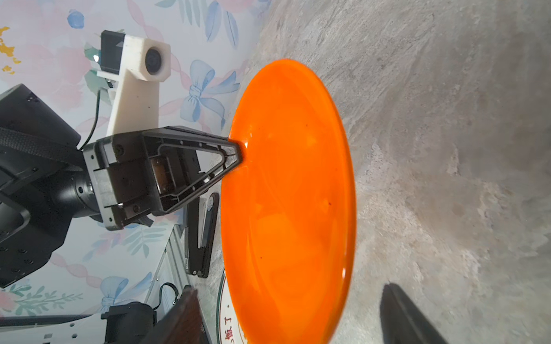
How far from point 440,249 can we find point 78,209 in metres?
0.322

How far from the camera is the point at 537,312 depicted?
6.54 inches

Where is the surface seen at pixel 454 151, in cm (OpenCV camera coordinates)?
(15.6, -1.7, 22.3)

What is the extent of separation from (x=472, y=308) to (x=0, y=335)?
52.8 cm

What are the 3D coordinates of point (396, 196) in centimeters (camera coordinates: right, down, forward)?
(11.9, 2.2, 25.7)

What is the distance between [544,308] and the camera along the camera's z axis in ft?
0.539

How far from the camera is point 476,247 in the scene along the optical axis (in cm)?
19.8

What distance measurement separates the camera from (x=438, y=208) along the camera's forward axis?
0.225 meters

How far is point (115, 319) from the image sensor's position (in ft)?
1.402

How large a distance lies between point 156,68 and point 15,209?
6.63 inches

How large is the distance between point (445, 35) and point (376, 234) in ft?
0.656

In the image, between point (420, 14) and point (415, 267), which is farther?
point (420, 14)

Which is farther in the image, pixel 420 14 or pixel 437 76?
pixel 420 14

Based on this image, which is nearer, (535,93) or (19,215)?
(535,93)

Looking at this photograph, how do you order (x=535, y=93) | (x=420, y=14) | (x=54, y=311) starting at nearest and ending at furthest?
(x=535, y=93), (x=420, y=14), (x=54, y=311)

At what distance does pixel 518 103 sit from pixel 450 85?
5.6cm

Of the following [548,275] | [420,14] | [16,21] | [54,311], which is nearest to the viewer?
[548,275]

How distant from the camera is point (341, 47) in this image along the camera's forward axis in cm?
37.4

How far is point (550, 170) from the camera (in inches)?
6.82

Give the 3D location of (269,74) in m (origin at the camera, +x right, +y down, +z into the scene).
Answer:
(-0.004, -0.056, 0.159)

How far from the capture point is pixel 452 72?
239 millimetres

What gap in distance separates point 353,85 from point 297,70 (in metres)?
0.232

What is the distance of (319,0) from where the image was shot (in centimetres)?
45.0
